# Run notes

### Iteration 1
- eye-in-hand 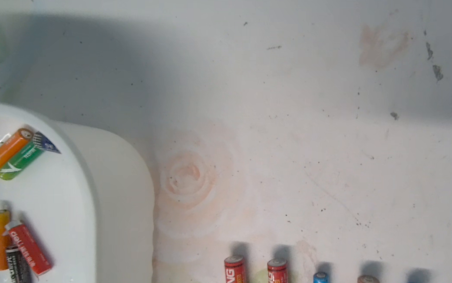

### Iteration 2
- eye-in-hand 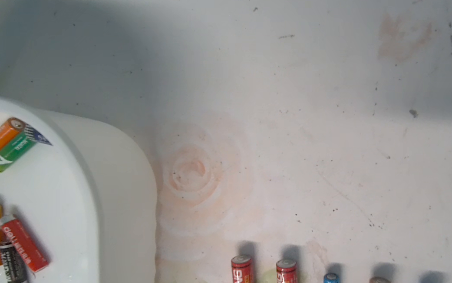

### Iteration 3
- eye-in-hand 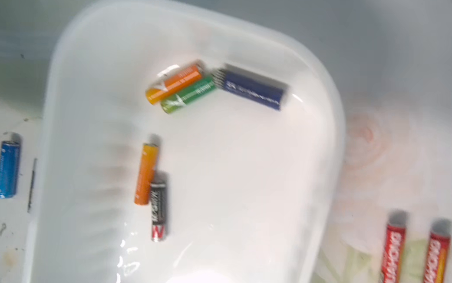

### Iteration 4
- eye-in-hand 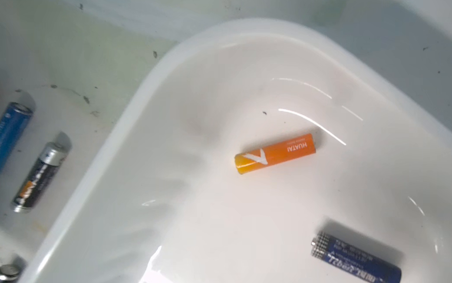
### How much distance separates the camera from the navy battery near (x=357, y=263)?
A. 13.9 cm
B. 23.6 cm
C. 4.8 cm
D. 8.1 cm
A

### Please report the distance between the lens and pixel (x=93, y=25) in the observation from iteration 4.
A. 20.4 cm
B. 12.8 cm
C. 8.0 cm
A

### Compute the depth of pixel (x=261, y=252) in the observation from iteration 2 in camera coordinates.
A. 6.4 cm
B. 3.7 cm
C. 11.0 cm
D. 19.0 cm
D

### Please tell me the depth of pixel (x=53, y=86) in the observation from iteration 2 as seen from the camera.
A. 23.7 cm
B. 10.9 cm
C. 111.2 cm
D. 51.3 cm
A

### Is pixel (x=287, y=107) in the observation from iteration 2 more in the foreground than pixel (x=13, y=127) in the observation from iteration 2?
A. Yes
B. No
A

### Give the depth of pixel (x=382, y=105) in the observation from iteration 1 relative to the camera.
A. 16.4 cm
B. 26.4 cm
A

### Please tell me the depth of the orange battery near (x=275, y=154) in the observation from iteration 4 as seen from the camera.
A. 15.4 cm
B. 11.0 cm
A

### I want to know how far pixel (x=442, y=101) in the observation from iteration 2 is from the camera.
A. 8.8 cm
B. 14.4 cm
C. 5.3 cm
B

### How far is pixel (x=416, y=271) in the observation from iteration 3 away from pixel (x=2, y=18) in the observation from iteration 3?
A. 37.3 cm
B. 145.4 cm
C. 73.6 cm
A

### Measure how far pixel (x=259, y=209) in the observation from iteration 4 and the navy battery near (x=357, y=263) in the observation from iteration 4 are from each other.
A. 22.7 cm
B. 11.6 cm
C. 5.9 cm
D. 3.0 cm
C

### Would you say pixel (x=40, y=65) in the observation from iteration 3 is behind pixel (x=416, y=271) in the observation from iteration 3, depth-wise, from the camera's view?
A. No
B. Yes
B

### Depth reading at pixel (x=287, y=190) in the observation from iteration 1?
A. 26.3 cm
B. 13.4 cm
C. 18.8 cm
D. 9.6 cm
C

